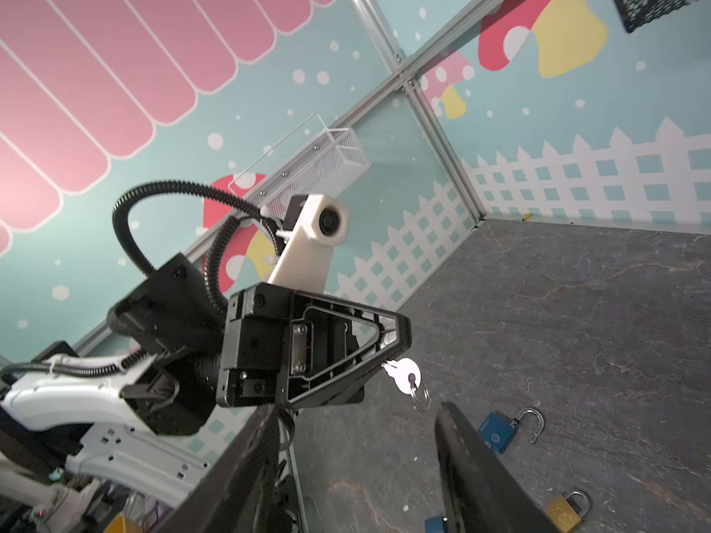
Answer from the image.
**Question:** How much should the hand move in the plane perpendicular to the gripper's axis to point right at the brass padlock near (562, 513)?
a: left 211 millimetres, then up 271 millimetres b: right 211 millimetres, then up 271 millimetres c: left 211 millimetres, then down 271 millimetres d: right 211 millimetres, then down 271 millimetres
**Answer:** d: right 211 millimetres, then down 271 millimetres

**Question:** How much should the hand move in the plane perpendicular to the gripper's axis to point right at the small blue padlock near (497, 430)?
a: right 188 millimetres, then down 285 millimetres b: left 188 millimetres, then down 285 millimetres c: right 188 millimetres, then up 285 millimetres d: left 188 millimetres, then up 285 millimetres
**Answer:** a: right 188 millimetres, then down 285 millimetres

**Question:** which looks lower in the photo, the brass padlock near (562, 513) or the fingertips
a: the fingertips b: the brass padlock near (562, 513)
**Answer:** b: the brass padlock near (562, 513)

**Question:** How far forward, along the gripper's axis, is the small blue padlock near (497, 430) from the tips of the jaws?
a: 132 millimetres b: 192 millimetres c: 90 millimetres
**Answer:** b: 192 millimetres

